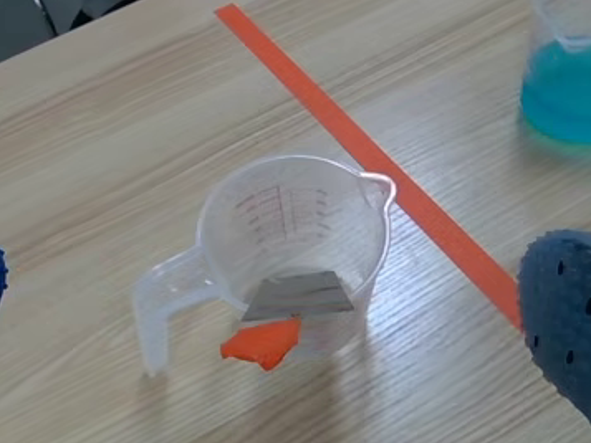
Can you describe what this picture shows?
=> A clear plastic measuring jug with a handle and a spout stands on a light wooden table, with pieces of grey and orange tape on it. A long orange strip runs diagonally across the table behind it. A container of blue-green liquid is partly in view at the upper right, and a dark blue-grey textured object pokes in at the right edge.
how far behind the cup seen at x=297, y=243, depth-wise, is pixel x=302, y=4 in centimeters?
=> 18.1
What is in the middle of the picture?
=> A clear plastic measuring jug
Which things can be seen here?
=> A clear measuring jug, grey and orange tape, a container of blue-green liquid, a wooden table and a blue-grey textured object are in view.
